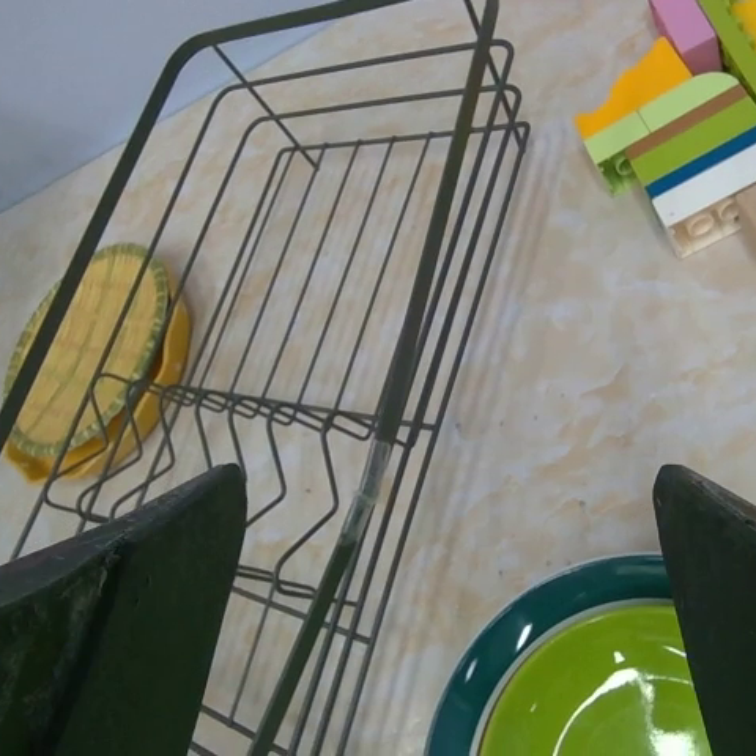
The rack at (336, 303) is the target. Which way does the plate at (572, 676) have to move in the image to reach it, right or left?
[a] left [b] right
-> a
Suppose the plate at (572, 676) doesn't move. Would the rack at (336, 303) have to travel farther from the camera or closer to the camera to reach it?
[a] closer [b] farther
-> a
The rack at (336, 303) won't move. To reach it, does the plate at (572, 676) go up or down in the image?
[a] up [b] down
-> a
